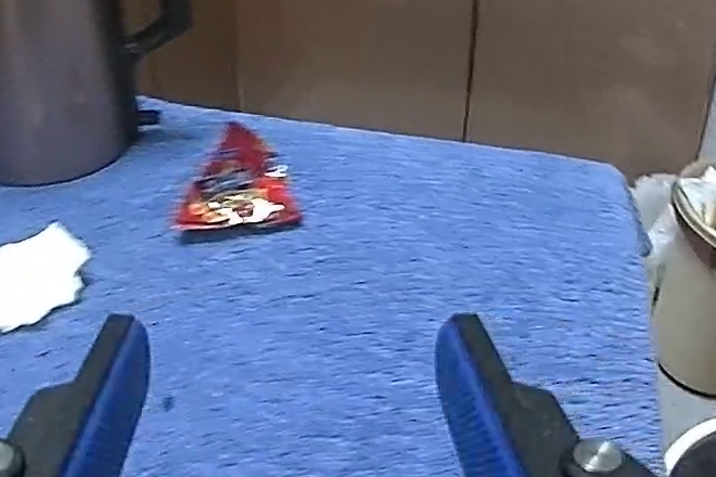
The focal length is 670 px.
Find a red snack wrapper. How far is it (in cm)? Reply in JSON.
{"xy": [239, 189], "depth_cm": 44.8}
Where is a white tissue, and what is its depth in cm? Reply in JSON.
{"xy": [34, 276], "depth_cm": 37.8}
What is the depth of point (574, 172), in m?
0.492
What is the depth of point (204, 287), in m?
0.389
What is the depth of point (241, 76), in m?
1.286
